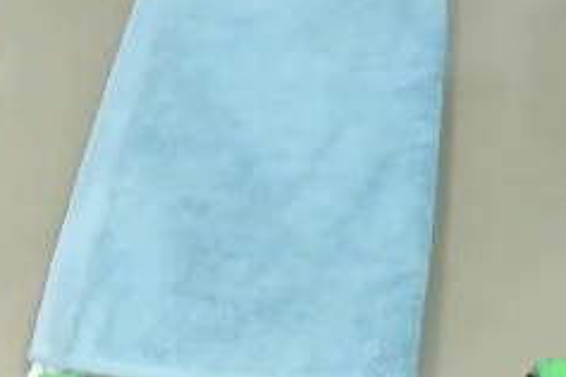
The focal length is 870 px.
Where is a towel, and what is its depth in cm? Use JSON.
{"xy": [244, 249], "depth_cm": 40.4}
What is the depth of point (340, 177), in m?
0.428
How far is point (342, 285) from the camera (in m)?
0.396
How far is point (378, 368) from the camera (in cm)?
37.2
